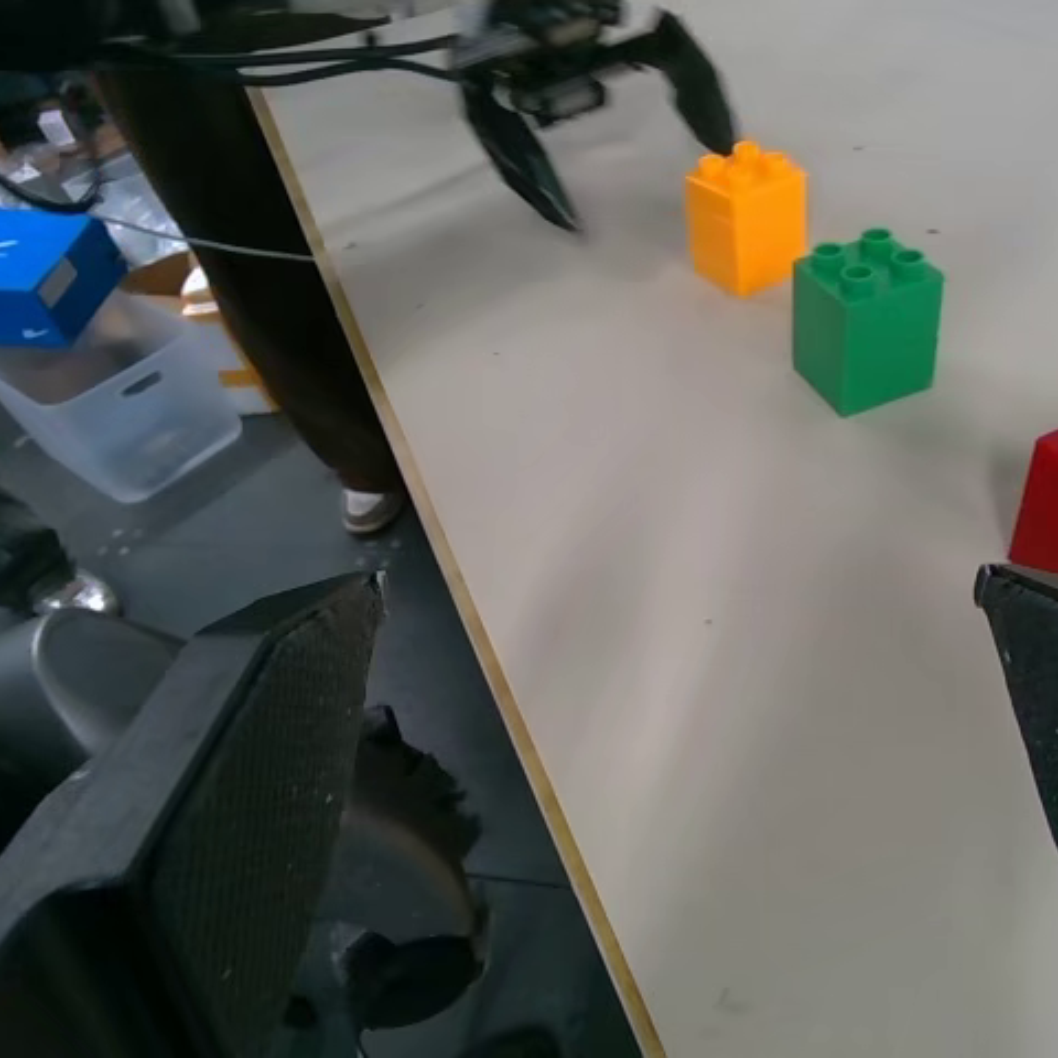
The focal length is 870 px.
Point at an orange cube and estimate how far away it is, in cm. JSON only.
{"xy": [743, 199], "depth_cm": 29.3}
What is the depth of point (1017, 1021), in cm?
13.8
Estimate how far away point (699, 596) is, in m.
0.215
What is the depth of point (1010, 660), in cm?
9.8
